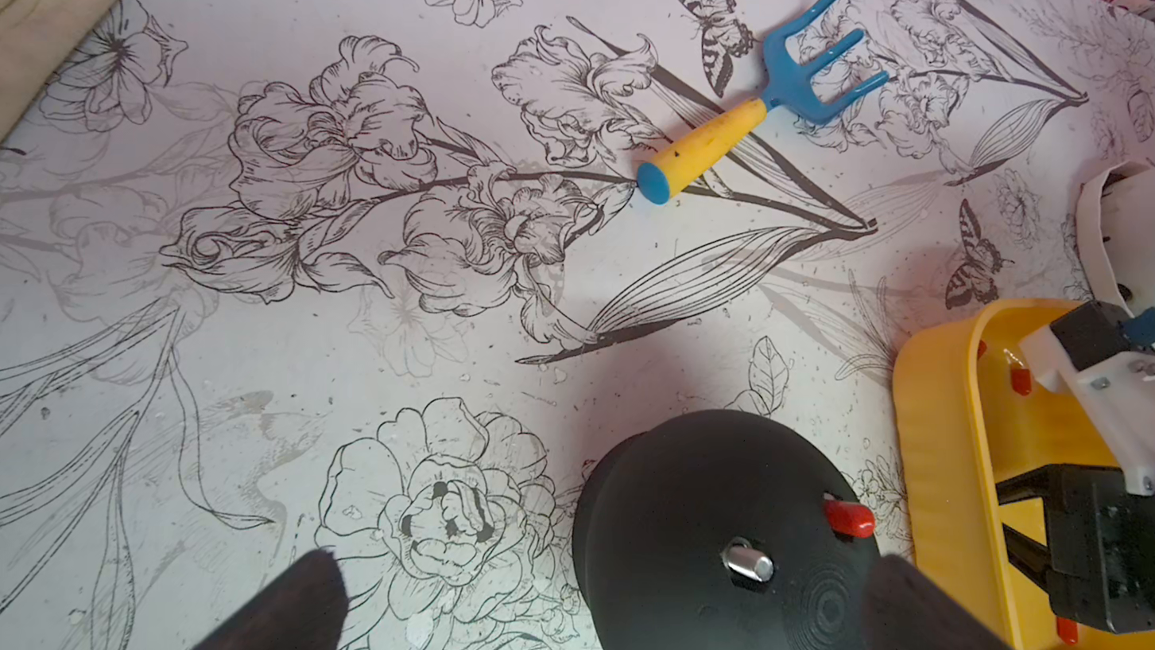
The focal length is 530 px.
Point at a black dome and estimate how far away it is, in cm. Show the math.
Pixel: (695, 624)
Edge pixels: (596, 634), (873, 536)
Apparent size = √((873 − 596)² + (634 − 536)²) = 294 px
Real size ≈ 10.4 cm
Depth = focal length × real size / apparent size = 530 × 10.4 / 294 = 18.7 cm
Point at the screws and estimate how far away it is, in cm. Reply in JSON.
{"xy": [749, 561], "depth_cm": 17.0}
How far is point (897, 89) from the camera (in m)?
0.423
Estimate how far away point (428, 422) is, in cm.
25.1
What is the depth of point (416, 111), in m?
0.279
